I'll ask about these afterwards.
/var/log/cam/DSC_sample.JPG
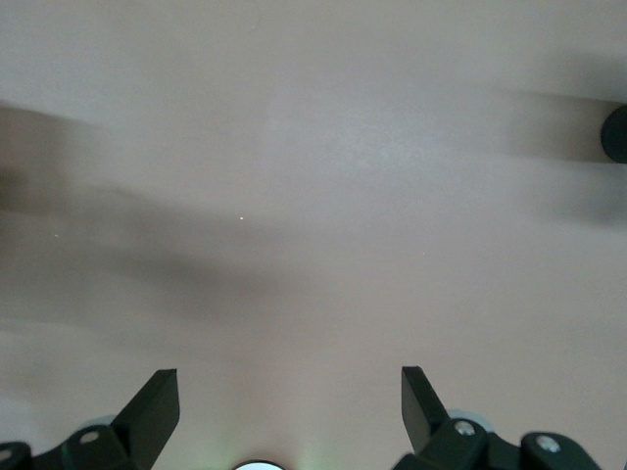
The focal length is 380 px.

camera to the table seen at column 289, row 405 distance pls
About 68.3 cm

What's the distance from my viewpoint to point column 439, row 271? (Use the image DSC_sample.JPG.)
About 64.4 cm

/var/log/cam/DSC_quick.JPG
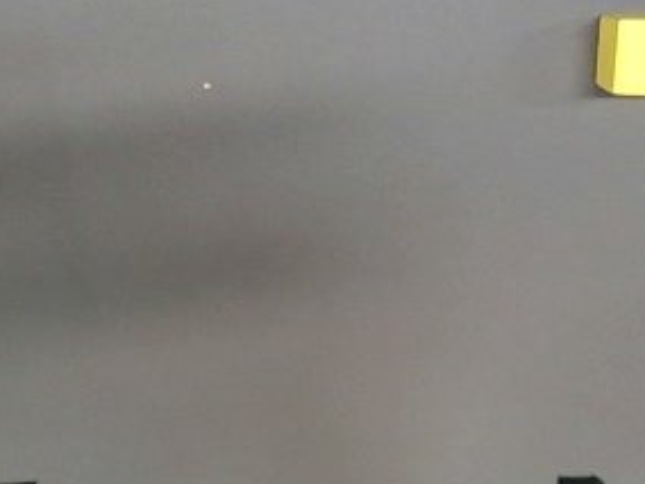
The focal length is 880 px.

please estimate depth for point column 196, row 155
About 63.0 cm

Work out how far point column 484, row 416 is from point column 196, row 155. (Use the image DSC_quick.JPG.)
About 29.5 cm

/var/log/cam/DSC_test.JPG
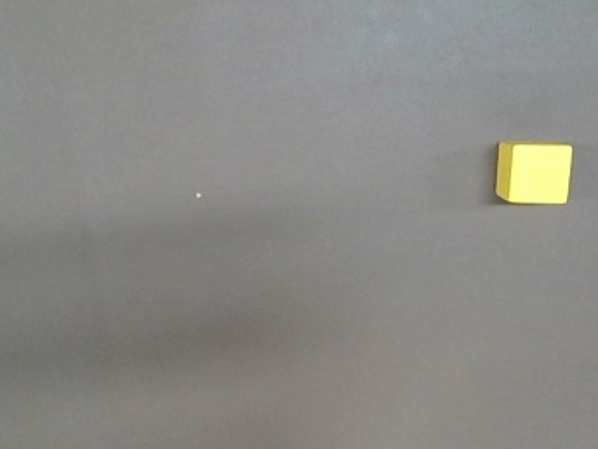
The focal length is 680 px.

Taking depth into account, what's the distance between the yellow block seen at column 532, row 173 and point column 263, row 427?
About 35.1 cm

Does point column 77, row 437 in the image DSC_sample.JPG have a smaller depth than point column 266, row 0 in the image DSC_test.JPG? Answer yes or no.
Yes

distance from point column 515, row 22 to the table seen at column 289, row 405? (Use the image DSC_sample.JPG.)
About 73.8 cm

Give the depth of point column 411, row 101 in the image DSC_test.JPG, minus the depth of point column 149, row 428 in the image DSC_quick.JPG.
-10.2 cm

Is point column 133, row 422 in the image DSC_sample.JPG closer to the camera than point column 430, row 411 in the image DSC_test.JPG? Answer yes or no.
Yes

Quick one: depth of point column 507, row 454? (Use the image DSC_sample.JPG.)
About 10.1 cm

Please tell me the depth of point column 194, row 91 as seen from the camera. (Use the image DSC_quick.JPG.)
About 61.6 cm

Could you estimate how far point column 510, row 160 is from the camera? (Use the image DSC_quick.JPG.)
About 61.7 cm

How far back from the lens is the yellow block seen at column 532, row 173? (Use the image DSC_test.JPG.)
About 56.0 cm

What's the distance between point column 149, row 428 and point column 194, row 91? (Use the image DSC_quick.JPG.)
About 26.7 cm

